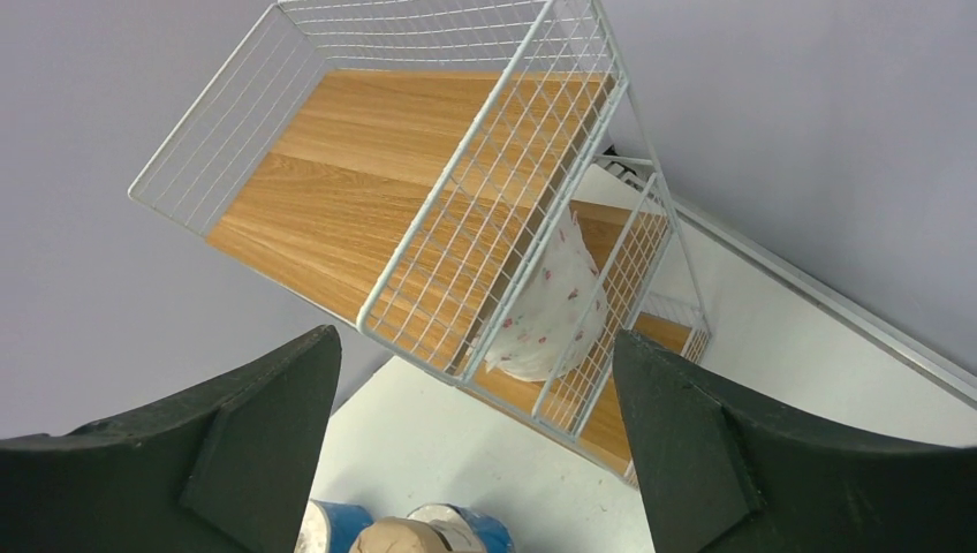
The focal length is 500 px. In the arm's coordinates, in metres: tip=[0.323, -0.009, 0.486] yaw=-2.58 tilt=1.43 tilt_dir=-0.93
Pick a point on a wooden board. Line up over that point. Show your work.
Wooden board: pixel (320, 213)
Spot straight below the gripper: (562, 400)
Gap right in the picture ~ -0.169 m
Gap up in the picture ~ 0.160 m
Picture right, in the arm's axes = (cos(yaw), sin(yaw)) = (cos(-2.58), sin(-2.58)) = (-0.846, -0.533)
Picture up, in the arm's axes = (-sin(yaw), cos(yaw)) = (0.533, -0.846)
Move = gap right * picture right + gap up * picture up = -0.169 * (-0.846, -0.533) + 0.160 * (0.533, -0.846) = (0.228, -0.045) m
Target = tip + move = (0.323, -0.009) + (0.228, -0.045) = (0.551, -0.054) m
Length of the move = sqrt(0.228**2 + (-0.045)**2) = 0.232 m
Already lined up (within 0.02 m)? 0.232 >= 0.02, so no
